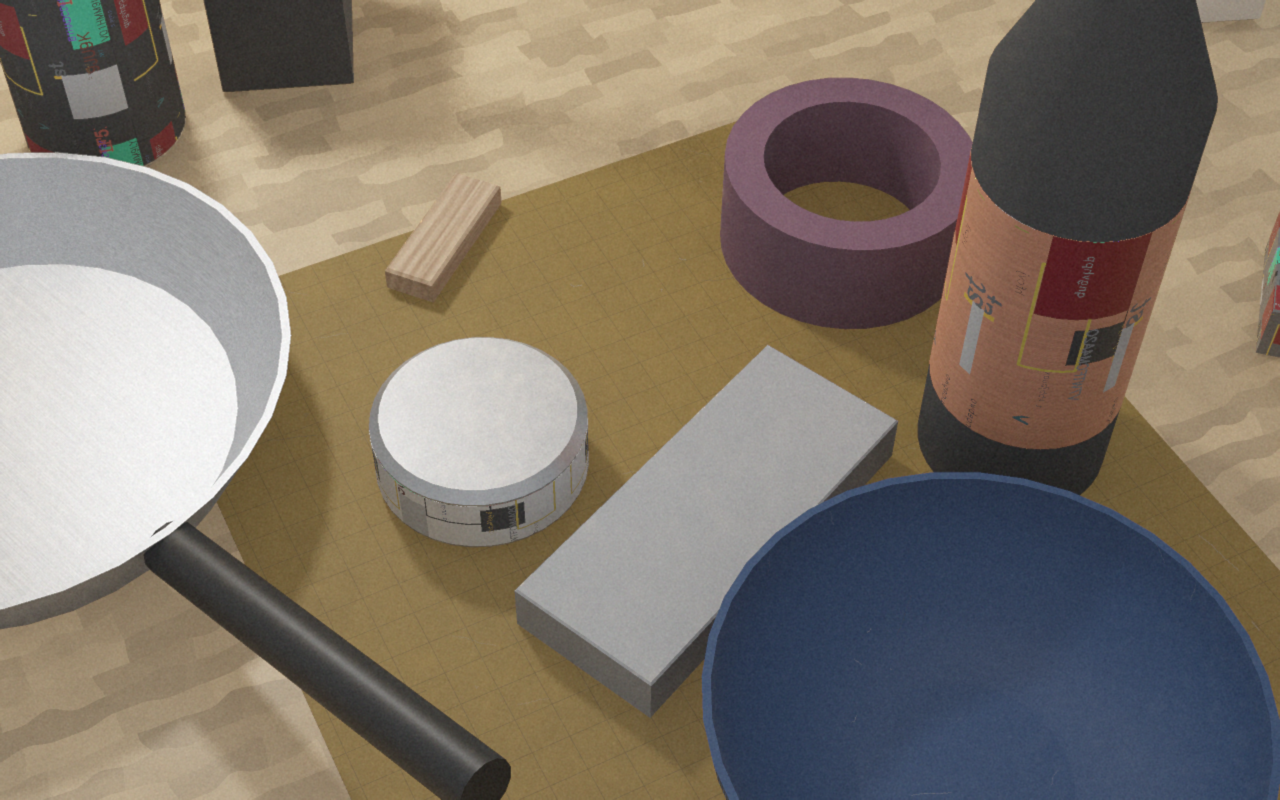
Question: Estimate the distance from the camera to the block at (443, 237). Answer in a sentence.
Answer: The block at (443, 237) has a depth from the camera of 806 mm.

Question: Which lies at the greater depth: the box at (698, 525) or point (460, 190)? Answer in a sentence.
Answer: Of the pair the box at (698, 525) and point (460, 190), the one farther out is point (460, 190).

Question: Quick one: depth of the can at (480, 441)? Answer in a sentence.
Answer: The image puts the can at (480, 441) at a depth of 704 mm.

